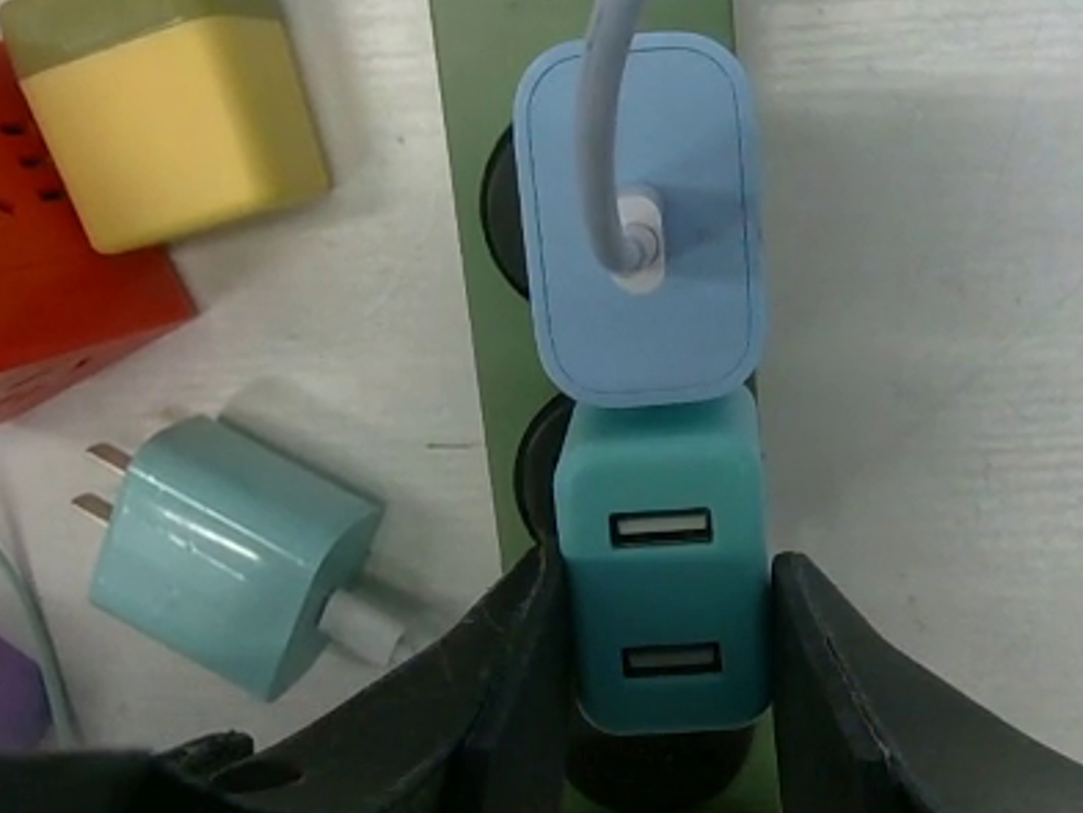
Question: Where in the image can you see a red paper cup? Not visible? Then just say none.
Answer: none

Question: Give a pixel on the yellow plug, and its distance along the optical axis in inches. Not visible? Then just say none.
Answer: (166, 86), 7 inches

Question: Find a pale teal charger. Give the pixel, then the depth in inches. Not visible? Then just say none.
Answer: (235, 555), 8 inches

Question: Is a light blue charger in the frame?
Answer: Yes

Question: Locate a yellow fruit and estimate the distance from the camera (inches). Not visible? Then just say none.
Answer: none

